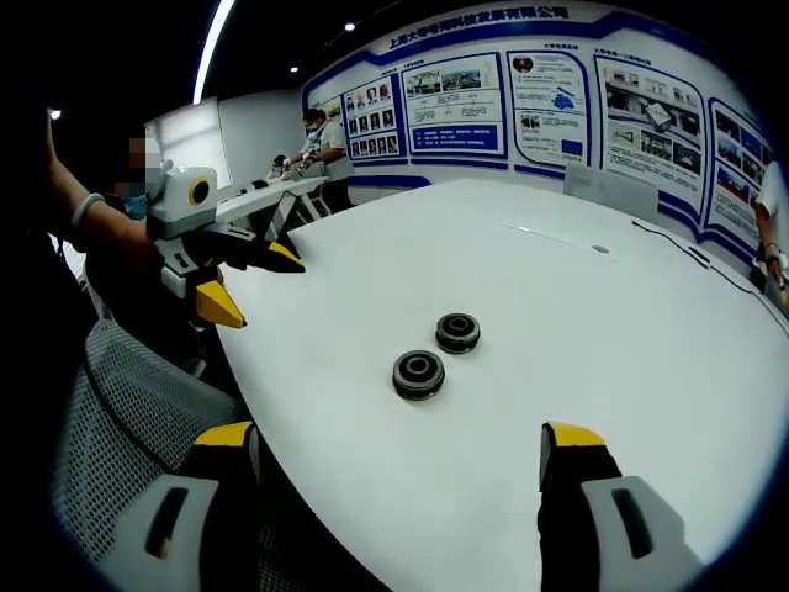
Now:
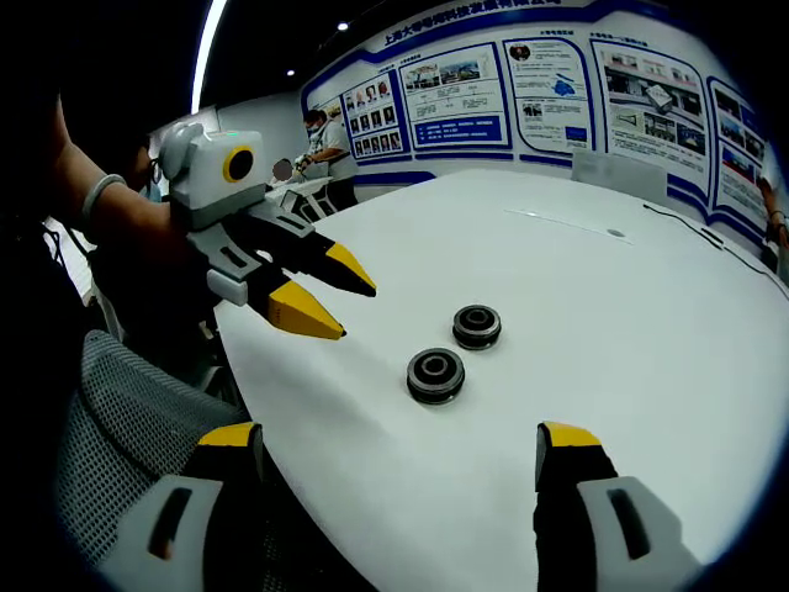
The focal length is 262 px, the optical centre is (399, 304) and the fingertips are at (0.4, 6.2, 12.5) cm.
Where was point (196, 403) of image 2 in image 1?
[197, 393]
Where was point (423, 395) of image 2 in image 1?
[406, 391]
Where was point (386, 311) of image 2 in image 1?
[372, 314]
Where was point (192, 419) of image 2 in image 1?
[195, 408]
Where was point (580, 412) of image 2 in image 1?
[568, 413]
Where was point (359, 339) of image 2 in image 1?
[345, 339]
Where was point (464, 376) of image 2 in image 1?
[444, 376]
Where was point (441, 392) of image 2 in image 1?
[423, 389]
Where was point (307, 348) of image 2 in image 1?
[295, 345]
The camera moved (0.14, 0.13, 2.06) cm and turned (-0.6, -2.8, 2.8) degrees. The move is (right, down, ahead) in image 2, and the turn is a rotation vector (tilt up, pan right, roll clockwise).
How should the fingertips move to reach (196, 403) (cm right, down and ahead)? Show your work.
Match in image 1: (197, 393)
Lens distortion: too large to triangulate
Depth by eye ≈ 15.2 cm
Right of the camera ≈ -16.3 cm
Down from the camera ≈ 8.0 cm
From the fingertips = (right, down, depth) − fingertips = (-16.3, 8.0, 15.2) − (0.4, 6.2, 12.5) = (-16.7, 1.8, 2.7) cm
Between the fingers? no
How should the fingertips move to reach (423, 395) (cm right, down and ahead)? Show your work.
Match in image 1: (406, 391)
Lens distortion: small
Without the rotation = (406, 391) rotated by (0.6, 2.8, -2.8) degrees = (423, 387)
Parallax in y = 387 − 395 = -8 px, too small to triangulate
Depth by eye ≈ 17.9 cm
Right of the camera ≈ 1.7 cm
Down from the camera ≈ 6.5 cm
From the fingertips = (right, down, depth) − fingertips = (1.7, 6.5, 17.9) − (0.4, 6.2, 12.5) = (1.3, 0.3, 5.4) cm
Between the fingers? no
